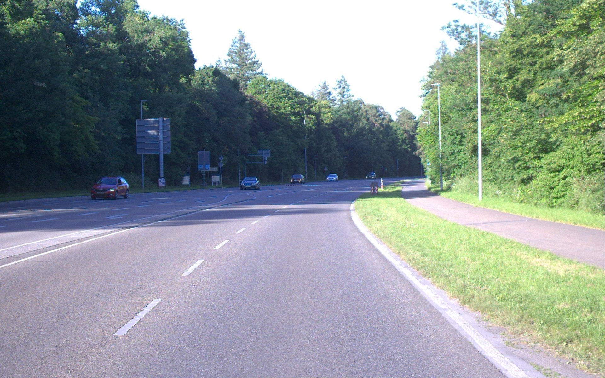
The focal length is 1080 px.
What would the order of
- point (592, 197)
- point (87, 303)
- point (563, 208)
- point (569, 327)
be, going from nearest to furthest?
point (569, 327) < point (87, 303) < point (592, 197) < point (563, 208)

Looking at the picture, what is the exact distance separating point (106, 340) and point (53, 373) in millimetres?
1654

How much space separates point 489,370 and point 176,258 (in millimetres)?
11566

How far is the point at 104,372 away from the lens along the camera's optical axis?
324 inches

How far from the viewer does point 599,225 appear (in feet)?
91.9

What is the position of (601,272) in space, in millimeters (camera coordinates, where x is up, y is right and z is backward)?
(-1349, 4695, -16859)

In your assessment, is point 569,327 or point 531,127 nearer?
point 569,327

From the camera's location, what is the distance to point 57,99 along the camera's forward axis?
55633 mm

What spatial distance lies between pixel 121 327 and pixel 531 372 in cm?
418

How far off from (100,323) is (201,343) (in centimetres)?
172

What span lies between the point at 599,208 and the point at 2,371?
26906mm

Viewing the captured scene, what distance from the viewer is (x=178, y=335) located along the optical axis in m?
10.2

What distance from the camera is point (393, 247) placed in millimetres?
22925

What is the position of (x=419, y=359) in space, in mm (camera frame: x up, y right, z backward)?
(-1458, 1002, -9085)

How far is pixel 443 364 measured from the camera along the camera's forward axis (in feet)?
28.7

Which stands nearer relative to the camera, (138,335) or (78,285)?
(138,335)

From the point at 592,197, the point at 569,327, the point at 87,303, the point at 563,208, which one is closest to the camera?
the point at 569,327

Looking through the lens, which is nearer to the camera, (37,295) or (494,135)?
(37,295)

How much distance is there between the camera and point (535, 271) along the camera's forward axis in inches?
684

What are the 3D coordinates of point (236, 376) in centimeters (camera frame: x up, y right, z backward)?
(-143, -48, -808)

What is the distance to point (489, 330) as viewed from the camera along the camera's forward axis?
10.9 metres

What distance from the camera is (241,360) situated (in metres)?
8.75

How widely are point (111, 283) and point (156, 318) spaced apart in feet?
12.0
